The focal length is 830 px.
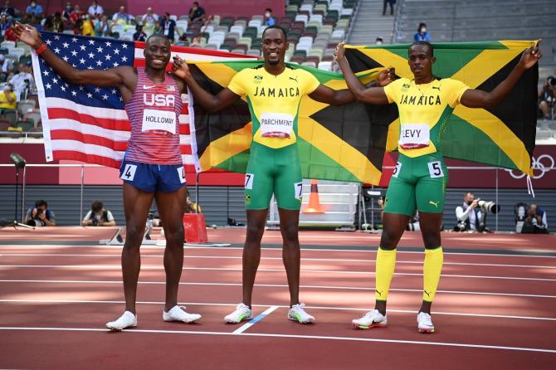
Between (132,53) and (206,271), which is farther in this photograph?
(206,271)

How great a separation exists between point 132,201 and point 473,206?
1330 centimetres

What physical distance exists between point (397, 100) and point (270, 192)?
116 cm

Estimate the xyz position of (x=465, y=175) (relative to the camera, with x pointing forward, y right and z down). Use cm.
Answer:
(1933, 440, -22)

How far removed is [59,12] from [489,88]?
72.2 feet

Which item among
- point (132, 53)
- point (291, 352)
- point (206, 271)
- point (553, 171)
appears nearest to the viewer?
point (291, 352)

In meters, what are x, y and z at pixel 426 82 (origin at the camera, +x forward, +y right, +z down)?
(6.04, 1.09, -0.75)

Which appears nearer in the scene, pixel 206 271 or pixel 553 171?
pixel 206 271

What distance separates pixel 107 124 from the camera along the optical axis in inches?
266

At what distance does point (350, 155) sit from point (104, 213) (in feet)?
41.0

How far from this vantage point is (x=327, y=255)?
1161cm

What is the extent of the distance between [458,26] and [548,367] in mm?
23021

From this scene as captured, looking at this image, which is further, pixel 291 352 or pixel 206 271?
pixel 206 271

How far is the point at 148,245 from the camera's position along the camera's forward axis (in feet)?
42.7

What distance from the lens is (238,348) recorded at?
500 centimetres

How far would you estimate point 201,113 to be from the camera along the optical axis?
7.05 m

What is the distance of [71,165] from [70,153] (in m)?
13.5

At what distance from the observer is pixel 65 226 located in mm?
19062

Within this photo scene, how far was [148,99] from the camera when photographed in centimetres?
590

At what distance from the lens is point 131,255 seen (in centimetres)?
581

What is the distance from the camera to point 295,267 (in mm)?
6164

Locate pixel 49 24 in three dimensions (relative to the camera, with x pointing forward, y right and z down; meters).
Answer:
(25.42, -7.04, -4.94)

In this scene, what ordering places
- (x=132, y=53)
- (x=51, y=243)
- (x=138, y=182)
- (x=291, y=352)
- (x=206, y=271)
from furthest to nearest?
(x=51, y=243) > (x=206, y=271) > (x=132, y=53) > (x=138, y=182) > (x=291, y=352)
